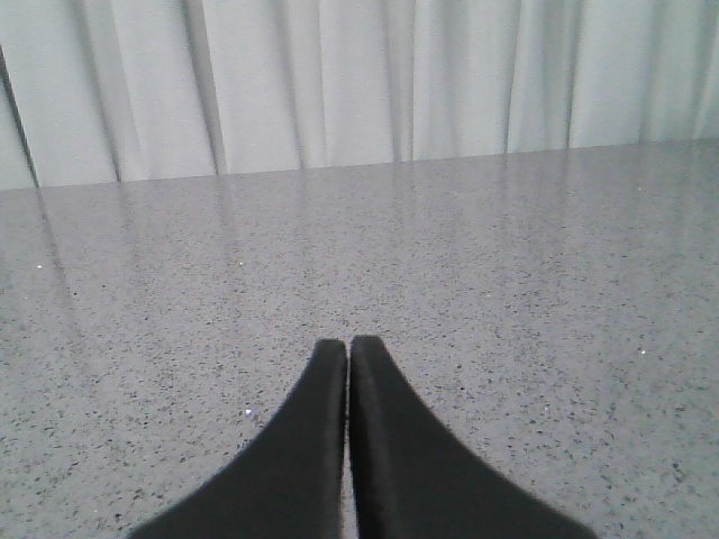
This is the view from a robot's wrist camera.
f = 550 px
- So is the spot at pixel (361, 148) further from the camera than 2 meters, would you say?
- no
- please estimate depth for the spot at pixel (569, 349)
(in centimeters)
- 32.5 centimeters
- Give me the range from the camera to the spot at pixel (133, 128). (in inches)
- 28.7 inches
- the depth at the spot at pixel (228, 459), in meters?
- 0.264 meters
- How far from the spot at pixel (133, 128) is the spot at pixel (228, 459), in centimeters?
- 57.5 centimeters
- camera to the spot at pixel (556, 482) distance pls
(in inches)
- 9.4 inches
